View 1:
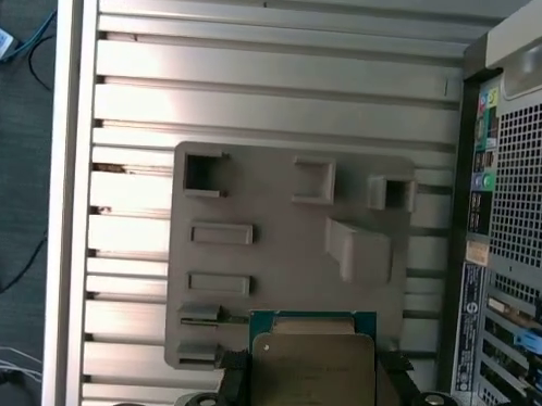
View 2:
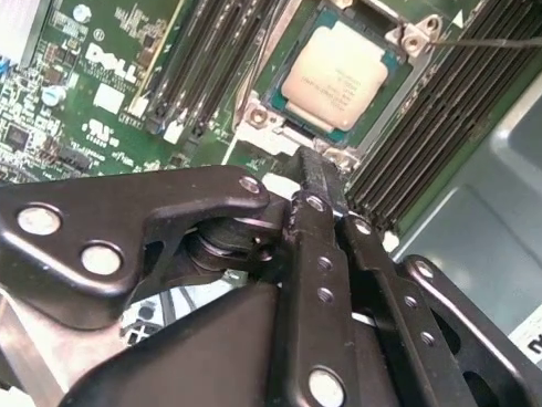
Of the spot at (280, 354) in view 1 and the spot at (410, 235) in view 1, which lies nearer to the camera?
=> the spot at (280, 354) in view 1
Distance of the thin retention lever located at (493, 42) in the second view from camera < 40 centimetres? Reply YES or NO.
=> YES
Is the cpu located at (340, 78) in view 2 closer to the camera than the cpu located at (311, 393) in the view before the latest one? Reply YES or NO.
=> NO
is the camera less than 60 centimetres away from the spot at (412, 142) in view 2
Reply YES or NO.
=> YES
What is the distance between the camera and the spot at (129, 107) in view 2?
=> approx. 21.2 centimetres
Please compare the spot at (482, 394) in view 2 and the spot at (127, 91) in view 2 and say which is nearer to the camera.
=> the spot at (482, 394) in view 2
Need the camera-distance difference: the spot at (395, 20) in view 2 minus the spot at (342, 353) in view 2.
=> approx. 14.0 centimetres
